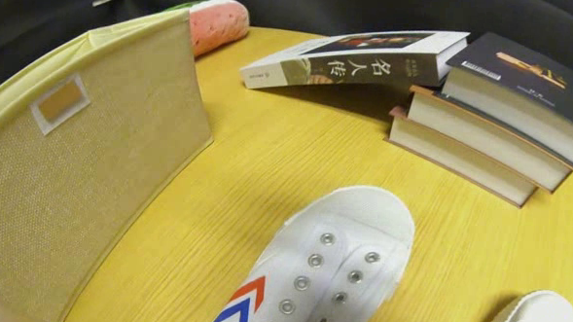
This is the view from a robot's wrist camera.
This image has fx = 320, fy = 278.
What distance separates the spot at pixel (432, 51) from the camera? 26 cm.
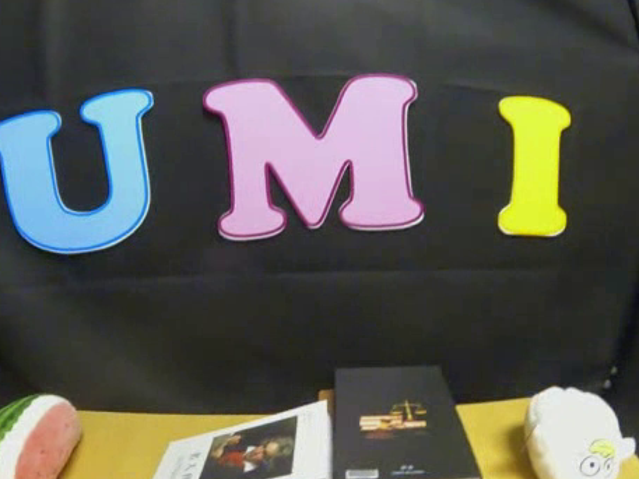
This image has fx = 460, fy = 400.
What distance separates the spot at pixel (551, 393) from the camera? 60 cm.
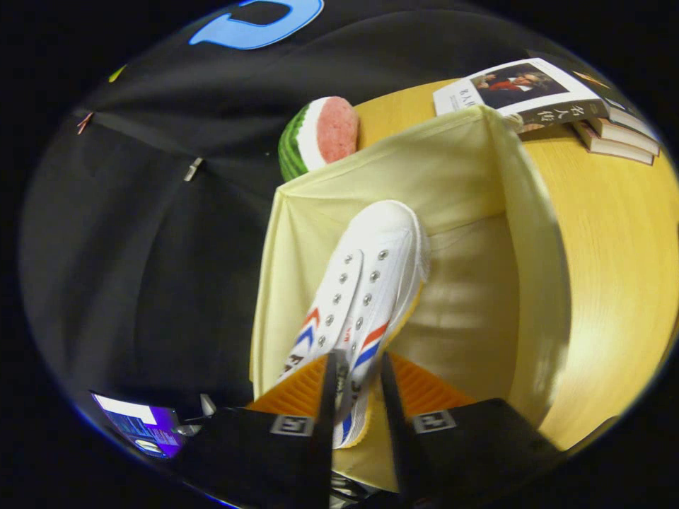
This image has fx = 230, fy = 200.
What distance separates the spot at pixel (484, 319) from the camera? 21 cm.
